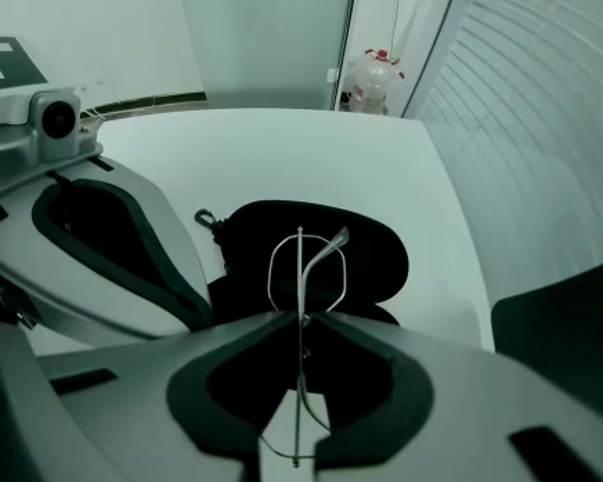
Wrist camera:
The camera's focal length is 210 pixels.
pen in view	false
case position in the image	(368, 246)
